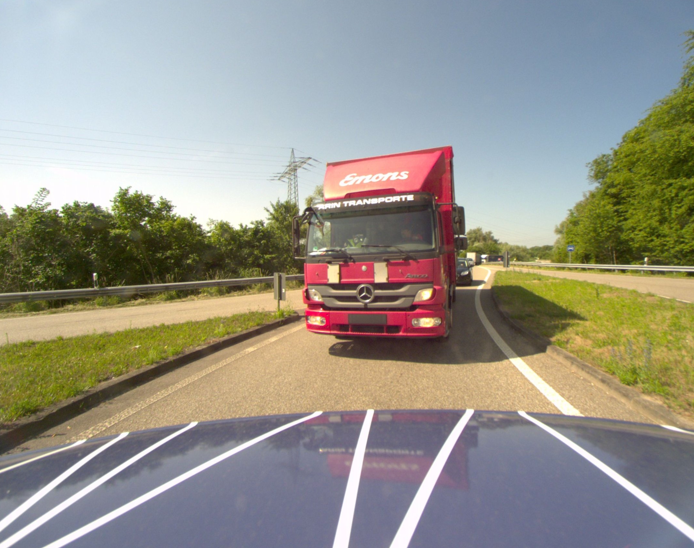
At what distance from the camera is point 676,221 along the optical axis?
72.0 ft

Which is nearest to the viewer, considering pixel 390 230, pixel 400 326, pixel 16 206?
pixel 400 326

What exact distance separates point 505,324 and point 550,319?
1.05 meters

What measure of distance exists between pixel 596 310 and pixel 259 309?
10.4 meters

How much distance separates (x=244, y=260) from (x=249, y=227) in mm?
4094

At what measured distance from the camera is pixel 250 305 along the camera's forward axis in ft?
38.9

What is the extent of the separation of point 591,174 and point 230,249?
5544 cm

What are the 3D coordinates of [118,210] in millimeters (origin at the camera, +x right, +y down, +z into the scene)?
(-12449, -3510, 17260)

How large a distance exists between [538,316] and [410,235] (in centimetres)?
412

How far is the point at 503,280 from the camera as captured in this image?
15.6m

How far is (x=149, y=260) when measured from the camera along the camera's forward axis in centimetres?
2037

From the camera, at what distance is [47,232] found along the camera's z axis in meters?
15.4

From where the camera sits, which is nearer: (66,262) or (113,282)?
(66,262)

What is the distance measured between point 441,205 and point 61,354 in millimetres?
7514

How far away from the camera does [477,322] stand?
282 inches

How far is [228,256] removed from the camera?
2156 cm

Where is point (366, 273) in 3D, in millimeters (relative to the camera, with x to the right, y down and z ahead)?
(314, -15, 4245)

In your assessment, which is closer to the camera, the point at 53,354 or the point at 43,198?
the point at 53,354

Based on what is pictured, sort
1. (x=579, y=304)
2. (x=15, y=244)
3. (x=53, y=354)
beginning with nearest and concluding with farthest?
(x=53, y=354)
(x=579, y=304)
(x=15, y=244)

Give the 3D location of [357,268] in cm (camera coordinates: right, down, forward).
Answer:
(18, -9, 425)

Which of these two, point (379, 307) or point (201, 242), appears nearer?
point (379, 307)

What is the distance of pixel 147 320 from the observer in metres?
9.70

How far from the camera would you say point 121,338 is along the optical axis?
680cm
